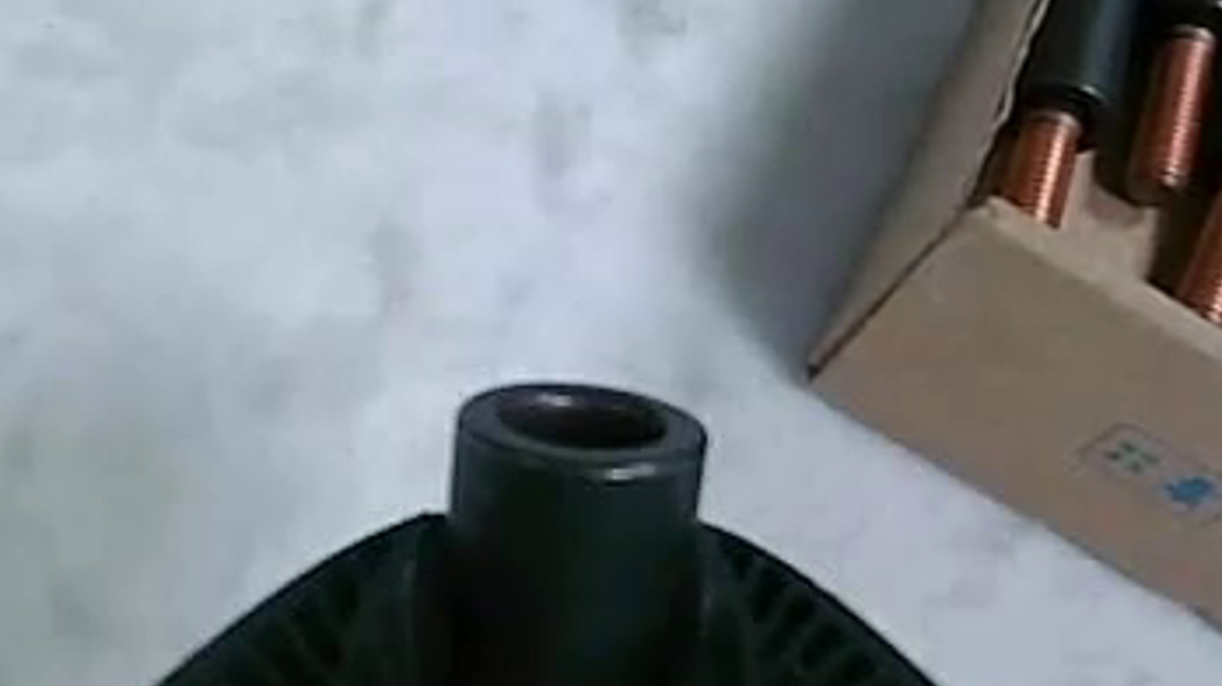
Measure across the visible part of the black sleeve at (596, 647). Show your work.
True span: about 2.0 cm
Opposite edges: (448, 632), (695, 657)
Span in the image = sqrt((695 - 448)^2 + (657 - 632)^2) = 248 px
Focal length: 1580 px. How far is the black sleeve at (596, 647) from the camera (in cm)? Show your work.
Depth = focal length * true span / span in the image = 1580 * 2.0 / 248 = 12.7 cm
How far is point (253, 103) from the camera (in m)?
0.231
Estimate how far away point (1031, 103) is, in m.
0.233
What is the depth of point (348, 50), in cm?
23.8
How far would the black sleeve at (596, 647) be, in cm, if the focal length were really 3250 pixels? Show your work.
Depth = focal length * true span / span in the image = 3250 * 2.0 / 248 = 26.2 cm
